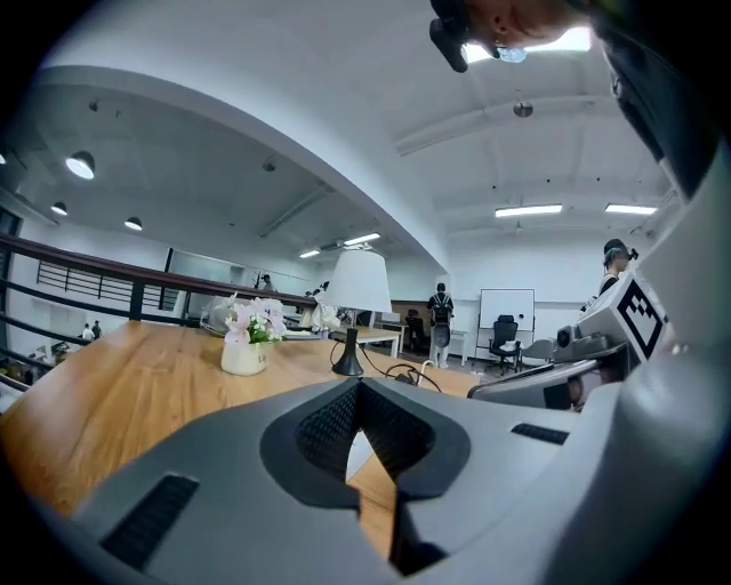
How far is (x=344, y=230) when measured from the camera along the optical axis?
4805mm

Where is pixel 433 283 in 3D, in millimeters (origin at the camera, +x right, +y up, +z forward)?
(1879, 239, 4382)

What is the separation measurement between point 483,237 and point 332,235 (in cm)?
423.3

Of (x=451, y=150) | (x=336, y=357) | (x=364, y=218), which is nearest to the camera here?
(x=336, y=357)

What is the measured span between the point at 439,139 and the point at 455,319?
3.729 meters

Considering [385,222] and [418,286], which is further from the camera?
[418,286]

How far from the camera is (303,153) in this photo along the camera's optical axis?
1.127 meters

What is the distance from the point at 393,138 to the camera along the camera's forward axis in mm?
2096

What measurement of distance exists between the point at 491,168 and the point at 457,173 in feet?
1.998

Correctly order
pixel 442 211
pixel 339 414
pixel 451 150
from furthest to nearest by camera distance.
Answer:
1. pixel 442 211
2. pixel 451 150
3. pixel 339 414

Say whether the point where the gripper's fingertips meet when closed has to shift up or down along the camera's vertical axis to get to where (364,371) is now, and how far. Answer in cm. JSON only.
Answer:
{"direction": "down", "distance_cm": 19.2}

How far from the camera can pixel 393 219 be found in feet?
6.809

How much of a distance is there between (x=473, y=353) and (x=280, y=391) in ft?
14.511

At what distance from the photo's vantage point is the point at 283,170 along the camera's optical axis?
2544 millimetres

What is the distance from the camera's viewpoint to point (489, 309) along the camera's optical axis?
11.164 feet

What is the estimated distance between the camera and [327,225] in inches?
180.06

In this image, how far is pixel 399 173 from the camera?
2.260 m

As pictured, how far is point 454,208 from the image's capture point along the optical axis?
3232 millimetres

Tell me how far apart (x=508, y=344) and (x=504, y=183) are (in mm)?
3093

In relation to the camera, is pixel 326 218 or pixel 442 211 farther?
pixel 326 218

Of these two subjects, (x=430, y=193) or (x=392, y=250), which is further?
(x=392, y=250)

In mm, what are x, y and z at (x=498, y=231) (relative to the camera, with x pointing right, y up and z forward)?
(3275, 1486, 3402)

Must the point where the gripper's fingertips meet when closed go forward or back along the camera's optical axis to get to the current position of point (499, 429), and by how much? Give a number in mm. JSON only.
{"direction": "back", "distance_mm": 72}

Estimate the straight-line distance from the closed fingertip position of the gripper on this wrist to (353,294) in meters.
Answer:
0.328

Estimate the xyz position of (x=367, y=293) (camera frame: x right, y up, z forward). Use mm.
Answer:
(12, 0, 437)

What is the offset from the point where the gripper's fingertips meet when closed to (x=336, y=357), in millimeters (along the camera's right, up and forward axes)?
(-108, -193, 525)

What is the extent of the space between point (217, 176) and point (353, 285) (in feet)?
13.223
